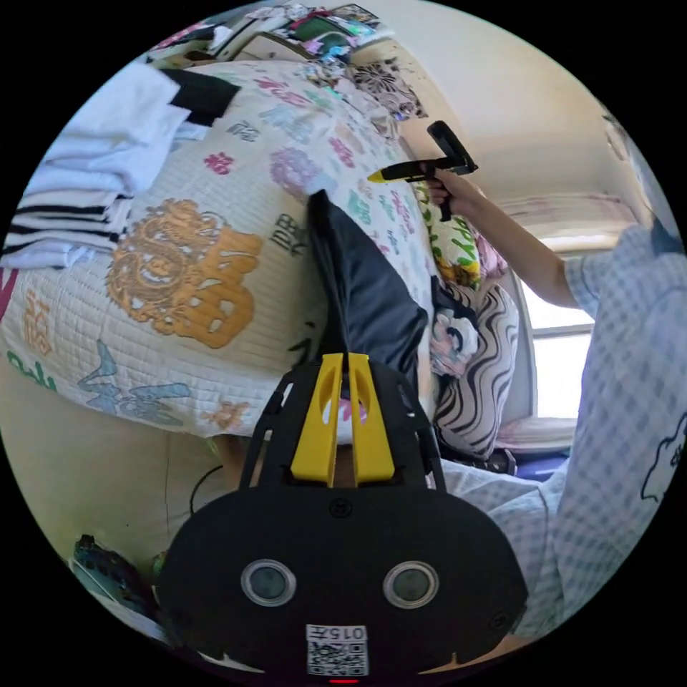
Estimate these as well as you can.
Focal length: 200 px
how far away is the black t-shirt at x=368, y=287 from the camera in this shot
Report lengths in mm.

441

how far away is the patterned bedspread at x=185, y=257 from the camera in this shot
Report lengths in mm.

176

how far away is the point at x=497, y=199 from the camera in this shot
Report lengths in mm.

1340

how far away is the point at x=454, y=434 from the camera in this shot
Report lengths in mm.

739

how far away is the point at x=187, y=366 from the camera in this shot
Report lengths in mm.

179

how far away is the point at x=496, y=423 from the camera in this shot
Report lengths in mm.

753

